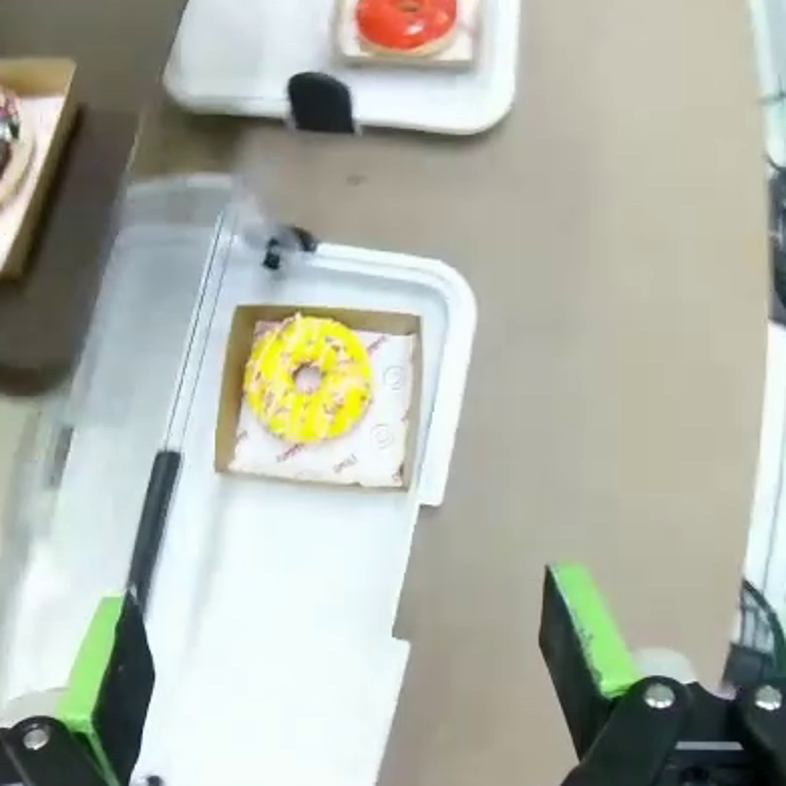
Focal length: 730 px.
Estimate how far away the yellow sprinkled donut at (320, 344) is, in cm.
53.1
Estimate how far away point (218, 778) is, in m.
0.491
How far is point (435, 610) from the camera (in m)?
0.513
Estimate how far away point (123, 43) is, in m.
0.397
